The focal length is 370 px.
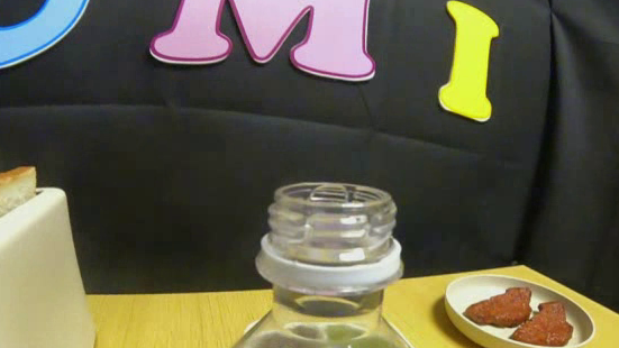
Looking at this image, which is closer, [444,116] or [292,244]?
[292,244]

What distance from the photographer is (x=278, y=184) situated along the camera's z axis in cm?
53.2

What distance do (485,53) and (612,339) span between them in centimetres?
68.1

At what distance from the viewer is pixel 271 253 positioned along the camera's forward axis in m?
0.082

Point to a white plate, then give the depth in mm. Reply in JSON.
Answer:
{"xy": [521, 314], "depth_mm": 355}

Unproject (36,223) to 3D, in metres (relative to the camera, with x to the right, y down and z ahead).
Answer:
(-0.167, 0.024, 0.179)

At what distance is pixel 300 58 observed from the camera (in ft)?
1.727

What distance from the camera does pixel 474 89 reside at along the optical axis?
0.704 metres

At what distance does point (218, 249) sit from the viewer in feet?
1.647

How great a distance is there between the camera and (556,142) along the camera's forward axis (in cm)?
84.2

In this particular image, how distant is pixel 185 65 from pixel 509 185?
0.749m

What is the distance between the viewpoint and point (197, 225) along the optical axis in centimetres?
48.6

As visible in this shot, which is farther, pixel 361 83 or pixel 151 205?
pixel 361 83

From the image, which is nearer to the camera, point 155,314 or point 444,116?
point 155,314

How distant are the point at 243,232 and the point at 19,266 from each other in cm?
38.1

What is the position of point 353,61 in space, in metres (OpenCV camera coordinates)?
(0.067, -0.211, 0.567)

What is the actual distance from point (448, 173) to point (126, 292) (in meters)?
0.614

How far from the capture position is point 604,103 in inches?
29.25
